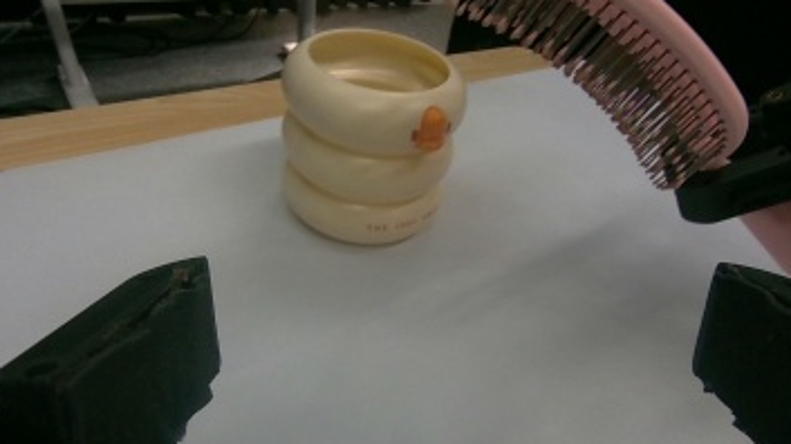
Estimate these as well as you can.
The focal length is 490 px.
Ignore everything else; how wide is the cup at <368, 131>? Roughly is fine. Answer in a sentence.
The cup at <368, 131> measures 9 centimeters across.
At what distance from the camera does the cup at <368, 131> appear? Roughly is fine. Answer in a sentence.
Seen from the camera, the cup at <368, 131> lies at a depth of 24 centimeters.
